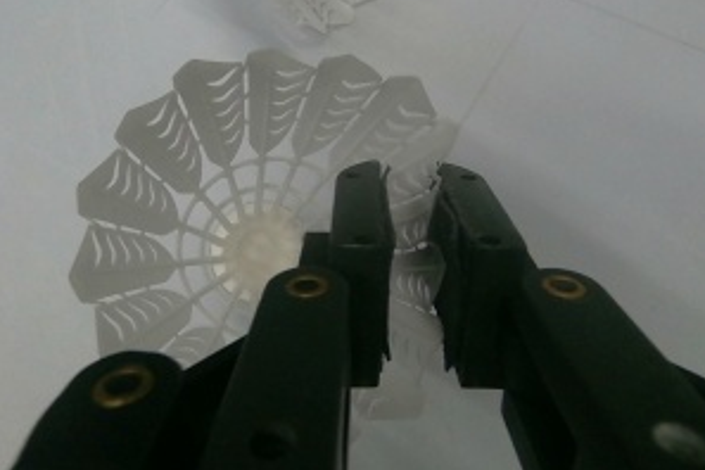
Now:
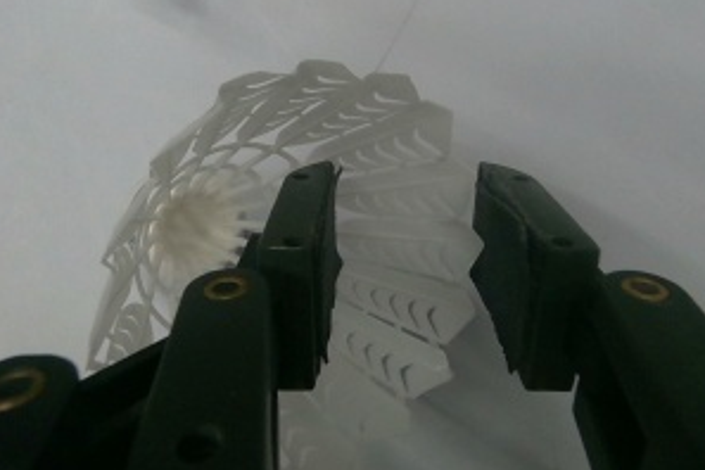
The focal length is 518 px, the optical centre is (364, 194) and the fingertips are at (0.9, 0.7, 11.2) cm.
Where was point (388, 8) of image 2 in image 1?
[464, 77]
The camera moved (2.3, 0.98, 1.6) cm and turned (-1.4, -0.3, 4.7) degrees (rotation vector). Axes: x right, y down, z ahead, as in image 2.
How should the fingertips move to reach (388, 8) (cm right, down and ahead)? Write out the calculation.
Same point in image 1: (464, 77)
Lens distortion: small
With the camera's turn undone = (464, 77) rotated by (1.4, 0.3, -4.7) degrees = (457, 56)
Parallax in x = 457 - 388 = 69 px
Pixels from centre = 457 - 364 = 93 px
Depth = (focal length × move right - pixels from centre × move ahead) / parallax = (518 × 2.3 - 93 × 1.6) / 69 = (1191.4 - 148.8) / 69 = 1042.6 / 69 = 15.1 cm
Right of the camera = (x - centre x) × depth / focal length = (388 - 364) × 15.1 / 518 = 0.7 cm
Down from the camera = (y - centre y) × depth / focal length = (8 - 194) × 15.1 / 518 = -5.4 cm
From the fingertips = (right, down, depth) - fingertips = (0.7, -5.4, 15.1) - (0.9, 0.7, 11.2) = (-0.2, -6.1, 3.9) cm
Between the fingers? no
